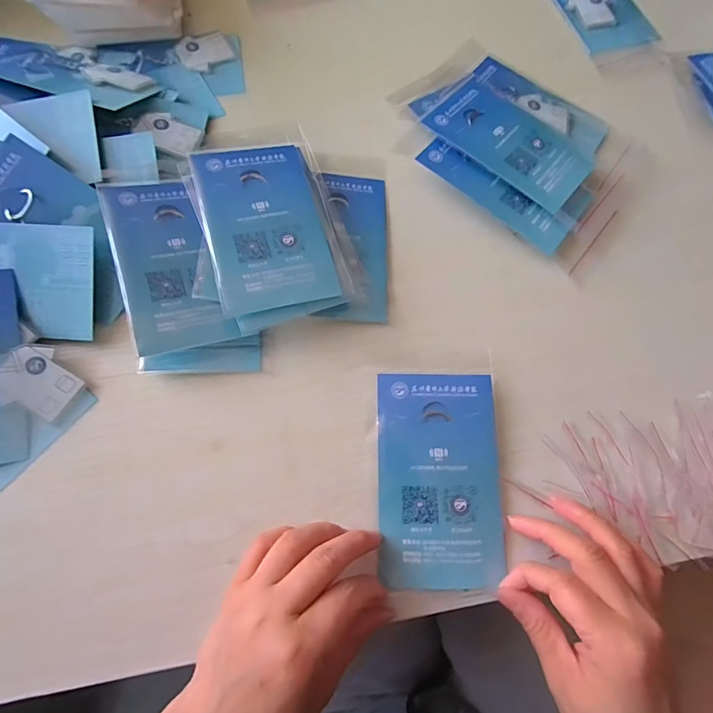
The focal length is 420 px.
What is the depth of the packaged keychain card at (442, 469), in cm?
28.1
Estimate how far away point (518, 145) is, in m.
0.36
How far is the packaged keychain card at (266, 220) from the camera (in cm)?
31.0
